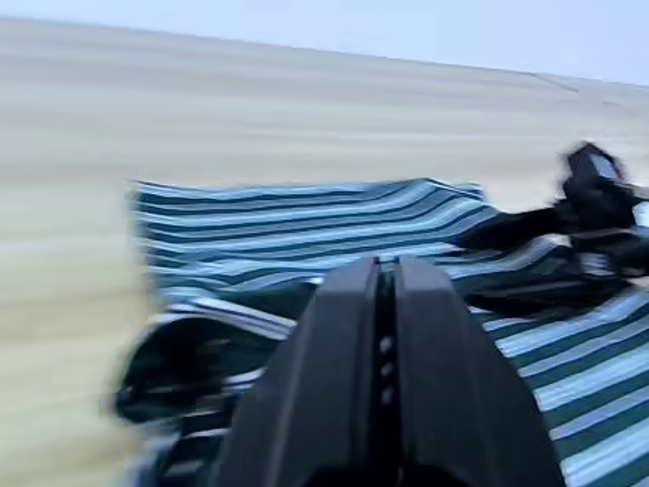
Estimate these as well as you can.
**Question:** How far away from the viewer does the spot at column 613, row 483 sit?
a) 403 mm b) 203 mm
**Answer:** b

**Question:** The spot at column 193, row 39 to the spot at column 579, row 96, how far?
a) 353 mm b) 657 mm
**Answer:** b

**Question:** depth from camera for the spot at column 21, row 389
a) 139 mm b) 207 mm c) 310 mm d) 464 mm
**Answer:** b

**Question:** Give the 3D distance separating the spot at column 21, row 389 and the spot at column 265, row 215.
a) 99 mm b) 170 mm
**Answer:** b

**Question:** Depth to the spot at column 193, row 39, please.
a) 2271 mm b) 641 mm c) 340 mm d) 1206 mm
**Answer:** b

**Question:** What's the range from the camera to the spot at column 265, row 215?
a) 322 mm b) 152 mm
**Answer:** a

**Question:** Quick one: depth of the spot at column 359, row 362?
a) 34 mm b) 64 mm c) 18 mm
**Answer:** b

